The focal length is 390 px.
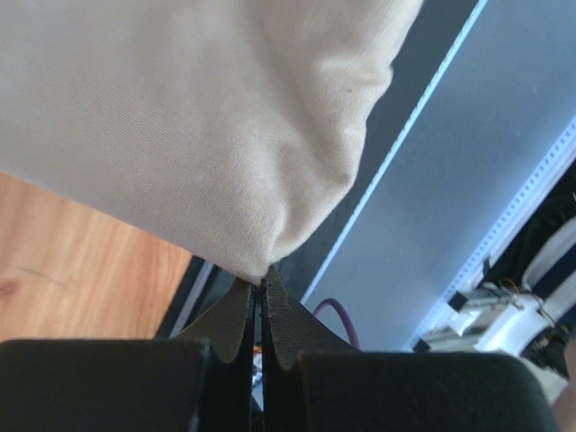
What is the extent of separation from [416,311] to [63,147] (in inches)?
23.33

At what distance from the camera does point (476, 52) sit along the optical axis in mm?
351

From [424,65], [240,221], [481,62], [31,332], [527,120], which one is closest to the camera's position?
[240,221]

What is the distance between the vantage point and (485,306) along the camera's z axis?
739 mm

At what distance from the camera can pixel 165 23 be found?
131mm

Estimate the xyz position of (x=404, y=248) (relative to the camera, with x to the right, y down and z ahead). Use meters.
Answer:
(0.138, 0.039, 0.477)

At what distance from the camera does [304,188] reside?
0.412 feet

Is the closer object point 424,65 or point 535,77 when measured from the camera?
point 424,65

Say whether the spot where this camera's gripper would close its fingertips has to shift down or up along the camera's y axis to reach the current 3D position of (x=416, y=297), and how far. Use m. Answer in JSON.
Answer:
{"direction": "down", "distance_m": 0.099}

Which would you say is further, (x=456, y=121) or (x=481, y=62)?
(x=456, y=121)

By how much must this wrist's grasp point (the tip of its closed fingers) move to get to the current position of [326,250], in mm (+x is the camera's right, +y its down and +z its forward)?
(48, 13, 233)

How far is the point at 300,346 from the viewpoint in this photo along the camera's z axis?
73 millimetres

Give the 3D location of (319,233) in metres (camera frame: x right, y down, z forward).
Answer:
(0.028, 0.016, 0.359)

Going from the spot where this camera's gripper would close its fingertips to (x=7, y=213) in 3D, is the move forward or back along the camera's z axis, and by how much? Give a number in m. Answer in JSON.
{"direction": "forward", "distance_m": 0.049}

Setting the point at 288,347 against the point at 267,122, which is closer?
the point at 288,347

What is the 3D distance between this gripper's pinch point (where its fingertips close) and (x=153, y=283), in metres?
0.166

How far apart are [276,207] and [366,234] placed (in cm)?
29.9

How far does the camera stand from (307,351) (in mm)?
73

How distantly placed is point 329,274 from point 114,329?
8.44 inches

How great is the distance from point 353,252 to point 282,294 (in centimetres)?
31.5

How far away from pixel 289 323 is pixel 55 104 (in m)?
0.107

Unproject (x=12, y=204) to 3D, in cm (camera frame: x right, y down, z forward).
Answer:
(-14.7, -0.6, 19.7)

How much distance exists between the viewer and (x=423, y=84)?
1.093 feet

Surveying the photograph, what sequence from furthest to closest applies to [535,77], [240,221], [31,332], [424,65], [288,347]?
1. [535,77]
2. [424,65]
3. [31,332]
4. [240,221]
5. [288,347]

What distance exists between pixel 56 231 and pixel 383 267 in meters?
0.358

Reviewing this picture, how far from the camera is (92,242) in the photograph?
237mm

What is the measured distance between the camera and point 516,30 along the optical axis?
0.368 metres
